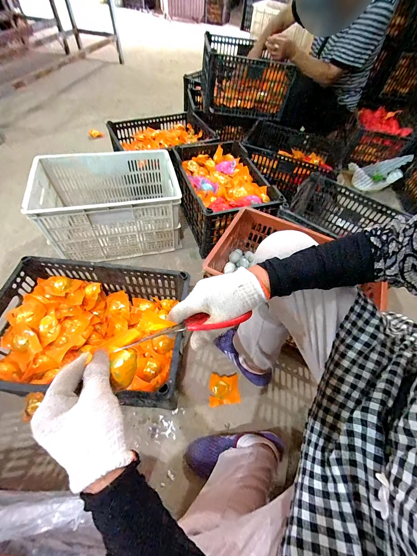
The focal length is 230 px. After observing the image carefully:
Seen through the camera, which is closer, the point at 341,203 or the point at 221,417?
the point at 221,417

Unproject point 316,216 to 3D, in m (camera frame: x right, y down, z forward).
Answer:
(0.484, -0.277, 1.023)

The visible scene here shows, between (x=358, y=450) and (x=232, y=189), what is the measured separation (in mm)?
834

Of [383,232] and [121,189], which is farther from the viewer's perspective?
[121,189]

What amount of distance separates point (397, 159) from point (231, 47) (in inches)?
43.05

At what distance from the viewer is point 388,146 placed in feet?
4.01

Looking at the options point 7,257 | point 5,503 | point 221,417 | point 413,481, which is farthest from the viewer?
point 7,257

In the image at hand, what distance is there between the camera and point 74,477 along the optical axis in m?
0.20

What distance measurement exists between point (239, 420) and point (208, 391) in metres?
0.11

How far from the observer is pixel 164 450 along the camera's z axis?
1.911 ft

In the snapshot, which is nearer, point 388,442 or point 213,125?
point 388,442

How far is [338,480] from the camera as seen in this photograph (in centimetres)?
29.0

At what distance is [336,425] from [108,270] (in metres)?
0.59

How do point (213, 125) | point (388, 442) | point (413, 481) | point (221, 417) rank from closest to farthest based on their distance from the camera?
point (413, 481) → point (388, 442) → point (221, 417) → point (213, 125)

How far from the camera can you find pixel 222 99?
47.12 inches

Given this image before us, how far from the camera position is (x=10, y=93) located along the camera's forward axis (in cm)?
139.3

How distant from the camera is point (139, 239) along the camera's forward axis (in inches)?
34.29

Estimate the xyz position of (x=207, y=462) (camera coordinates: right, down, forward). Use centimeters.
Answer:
(-0.3, 43.5, 53.5)

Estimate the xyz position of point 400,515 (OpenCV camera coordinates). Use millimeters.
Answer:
(163, 203, 194)

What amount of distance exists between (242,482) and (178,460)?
244 mm

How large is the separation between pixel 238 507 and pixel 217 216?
0.73 meters

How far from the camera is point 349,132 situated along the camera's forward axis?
3.851 feet

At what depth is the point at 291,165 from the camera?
1.01 m
